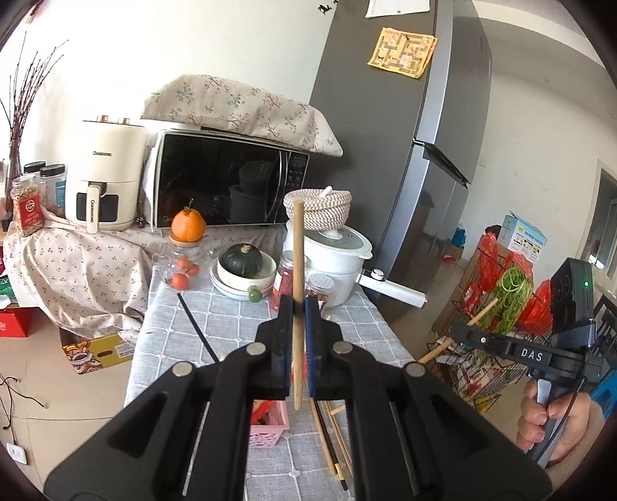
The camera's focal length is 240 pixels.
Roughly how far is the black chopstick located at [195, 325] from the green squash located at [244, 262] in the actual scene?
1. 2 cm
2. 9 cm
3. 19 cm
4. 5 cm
3
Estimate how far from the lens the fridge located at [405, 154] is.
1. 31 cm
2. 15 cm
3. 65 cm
3
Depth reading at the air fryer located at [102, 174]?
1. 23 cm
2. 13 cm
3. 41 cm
3
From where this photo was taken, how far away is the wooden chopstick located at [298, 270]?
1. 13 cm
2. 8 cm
1
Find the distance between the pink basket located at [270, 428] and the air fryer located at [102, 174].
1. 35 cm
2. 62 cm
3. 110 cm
2
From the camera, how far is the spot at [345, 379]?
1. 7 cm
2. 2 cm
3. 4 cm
1
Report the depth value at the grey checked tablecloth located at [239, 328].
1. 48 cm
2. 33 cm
1
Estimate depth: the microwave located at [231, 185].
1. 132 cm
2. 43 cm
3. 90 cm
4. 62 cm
4
